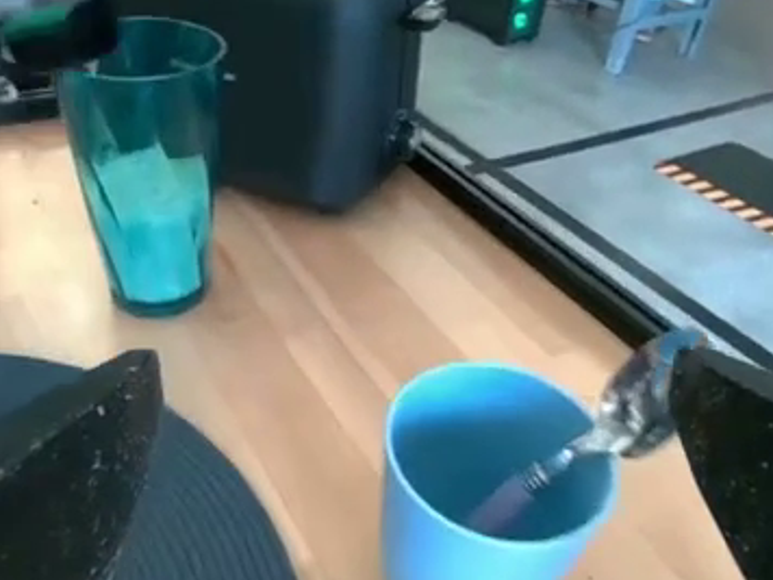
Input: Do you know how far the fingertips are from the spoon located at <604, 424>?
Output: 0.147 metres from the fingertips.
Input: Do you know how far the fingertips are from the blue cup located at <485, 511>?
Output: 0.174 metres from the fingertips.
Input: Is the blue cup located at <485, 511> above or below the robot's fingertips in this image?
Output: The blue cup located at <485, 511> appears below the robot's fingertips in the image.
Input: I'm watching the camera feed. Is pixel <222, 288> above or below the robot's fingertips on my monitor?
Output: Pixel <222, 288> appears above the robot's fingertips in the photo.
